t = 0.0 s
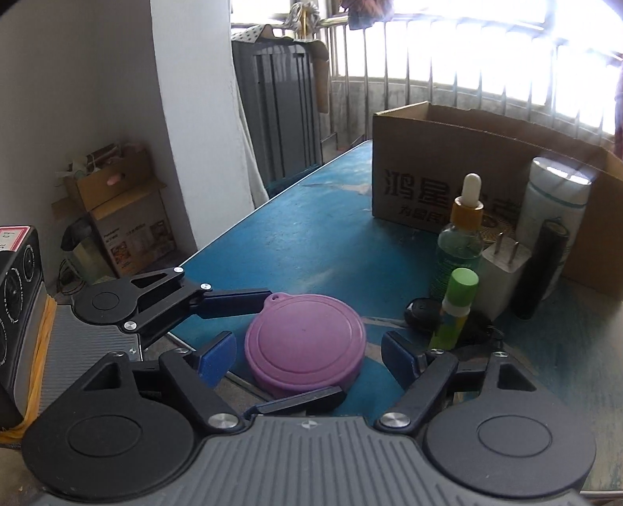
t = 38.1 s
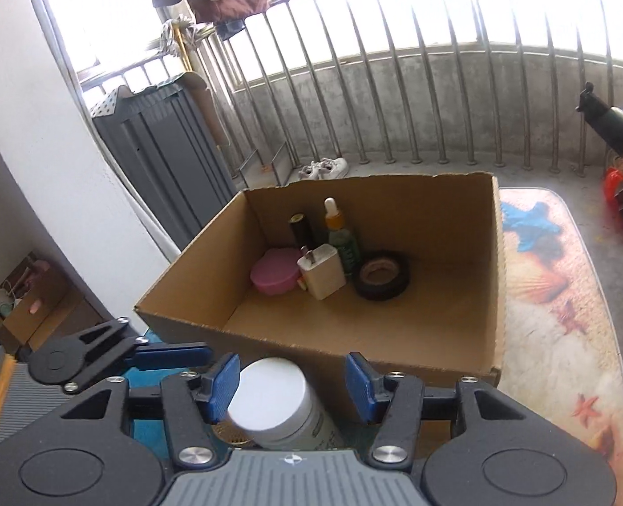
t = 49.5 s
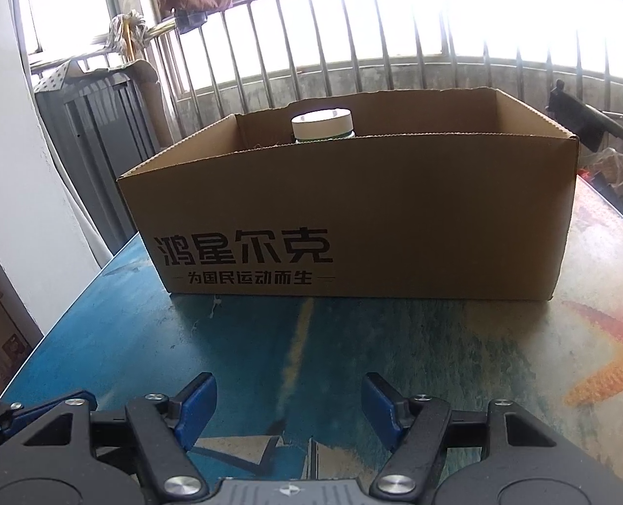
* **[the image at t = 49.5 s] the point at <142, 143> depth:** 126.3 centimetres
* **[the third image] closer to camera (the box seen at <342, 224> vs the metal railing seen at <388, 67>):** The box
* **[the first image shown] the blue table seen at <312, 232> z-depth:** 30.0 centimetres
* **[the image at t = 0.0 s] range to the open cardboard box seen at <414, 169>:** 25.1 centimetres
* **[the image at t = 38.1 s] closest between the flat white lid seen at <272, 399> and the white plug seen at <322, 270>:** The flat white lid
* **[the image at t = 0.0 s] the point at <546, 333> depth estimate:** 16.1 centimetres
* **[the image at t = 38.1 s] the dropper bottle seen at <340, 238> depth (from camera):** 38.1 centimetres
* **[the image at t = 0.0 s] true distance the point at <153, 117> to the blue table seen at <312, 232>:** 79.5 centimetres
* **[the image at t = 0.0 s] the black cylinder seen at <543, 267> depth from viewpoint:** 15.4 centimetres
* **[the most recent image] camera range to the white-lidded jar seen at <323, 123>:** 27.9 centimetres
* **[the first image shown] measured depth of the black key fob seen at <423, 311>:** 17.8 centimetres
